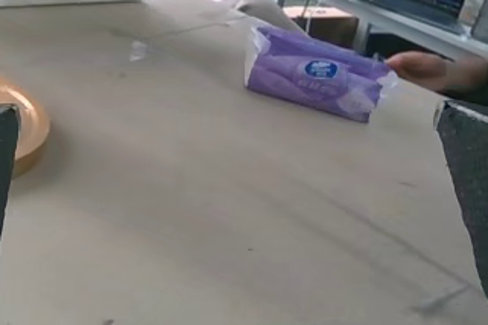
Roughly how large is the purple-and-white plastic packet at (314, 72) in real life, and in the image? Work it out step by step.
Real size ≈ 12.6 cm
Edge pixels: (247, 53), (381, 92)
Size in the image = √((381 − 247)² + (92 − 53)²) = 140 px
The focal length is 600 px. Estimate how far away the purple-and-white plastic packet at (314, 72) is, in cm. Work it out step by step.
Depth = focal length × real size ÷ size in the image = 600 × 12.6 ÷ 140 = 54.0 cm
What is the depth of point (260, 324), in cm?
27.1
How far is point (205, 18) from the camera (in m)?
0.76
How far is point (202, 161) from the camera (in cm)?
40.0
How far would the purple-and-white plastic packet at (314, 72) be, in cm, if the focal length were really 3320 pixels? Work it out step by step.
Depth = focal length × real size ÷ size in the image = 3320 × 12.6 ÷ 140 = 298.8 cm
